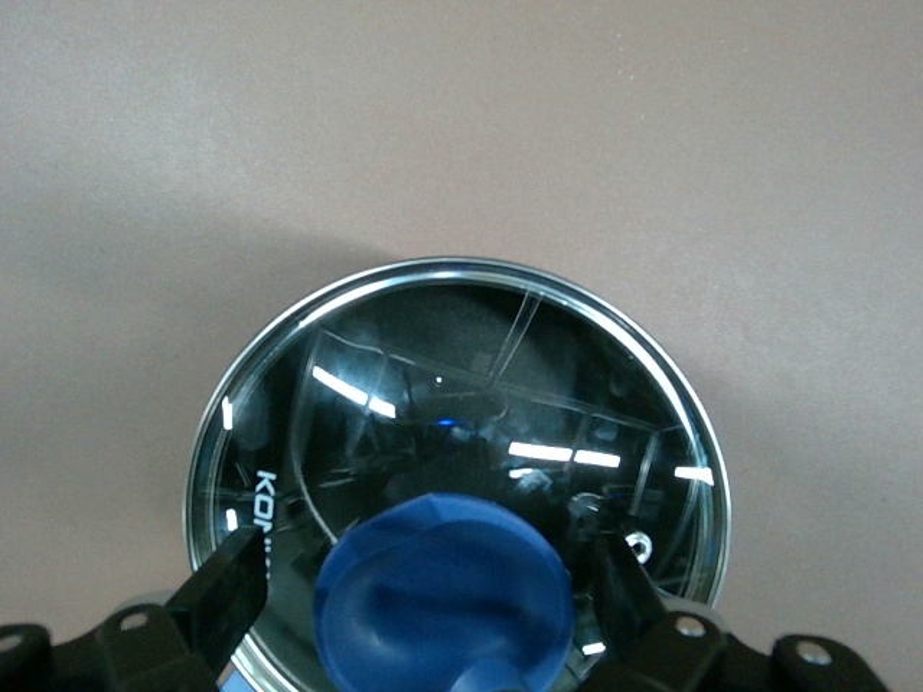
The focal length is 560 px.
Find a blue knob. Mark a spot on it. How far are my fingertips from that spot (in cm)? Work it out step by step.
Where the fingertips would meet: pixel (430, 563), depth ≈ 16.4 cm
Blue knob: pixel (440, 613), depth ≈ 13.4 cm
Forward = object depth − fingertip depth = 13.4 − 16.4 = -3.0 cm
Right of the fingertips ≈ 0.4 cm
Down from the fingertips ≈ 0.1 cm
Straight-line distance = √(forward² + right² + down²) = √((-3.0)² + 0.4² + 0.1²) = 3.0 cm
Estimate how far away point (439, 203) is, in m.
0.25
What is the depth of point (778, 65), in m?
0.24
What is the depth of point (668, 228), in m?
0.25
